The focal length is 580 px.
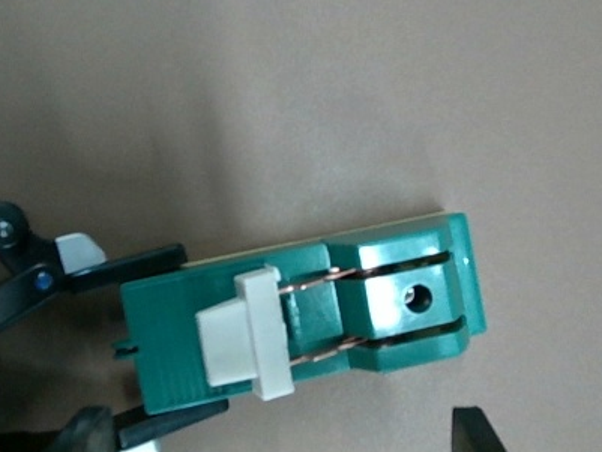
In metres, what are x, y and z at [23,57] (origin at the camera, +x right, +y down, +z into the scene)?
(-0.099, -0.060, 0.208)

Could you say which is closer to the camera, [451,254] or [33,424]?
[451,254]

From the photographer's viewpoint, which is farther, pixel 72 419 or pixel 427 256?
pixel 427 256

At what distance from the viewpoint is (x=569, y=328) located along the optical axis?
0.766ft

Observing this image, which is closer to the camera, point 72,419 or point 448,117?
point 72,419

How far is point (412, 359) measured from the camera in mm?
180

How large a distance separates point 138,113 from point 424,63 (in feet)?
0.36

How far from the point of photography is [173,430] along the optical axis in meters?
0.20

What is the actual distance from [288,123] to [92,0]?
0.08 m

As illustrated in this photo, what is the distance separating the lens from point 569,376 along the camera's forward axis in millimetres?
234

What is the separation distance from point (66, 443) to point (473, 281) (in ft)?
0.45

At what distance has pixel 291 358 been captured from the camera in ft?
0.60

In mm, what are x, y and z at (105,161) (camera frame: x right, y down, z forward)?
(-70, -23, 212)

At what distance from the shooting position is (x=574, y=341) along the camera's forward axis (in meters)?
0.23

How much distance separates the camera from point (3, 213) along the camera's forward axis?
0.17 m

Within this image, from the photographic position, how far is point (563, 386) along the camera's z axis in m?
0.23

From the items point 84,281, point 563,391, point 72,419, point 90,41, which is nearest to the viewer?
point 72,419

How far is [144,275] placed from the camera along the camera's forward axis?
0.19 metres

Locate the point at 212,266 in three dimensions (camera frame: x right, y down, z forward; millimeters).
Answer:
(-29, 13, 190)

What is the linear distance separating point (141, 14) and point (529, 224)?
0.17m

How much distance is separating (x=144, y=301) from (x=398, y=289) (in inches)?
3.17

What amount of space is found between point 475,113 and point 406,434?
130 mm

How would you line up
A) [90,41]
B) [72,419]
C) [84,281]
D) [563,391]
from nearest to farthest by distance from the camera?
[72,419] → [84,281] → [90,41] → [563,391]
